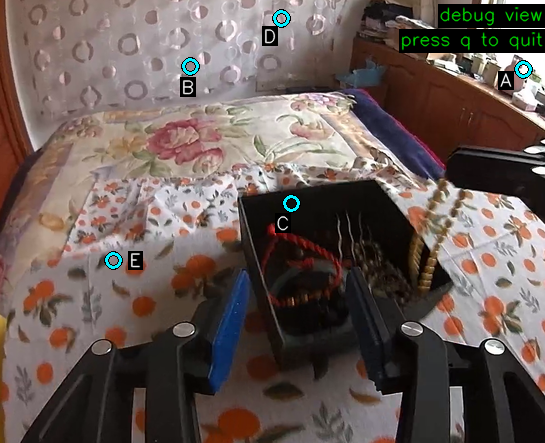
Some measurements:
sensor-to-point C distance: 23.9 cm
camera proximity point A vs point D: point A
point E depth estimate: 24.2 cm
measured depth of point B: 161.7 cm
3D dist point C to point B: 178.7 cm
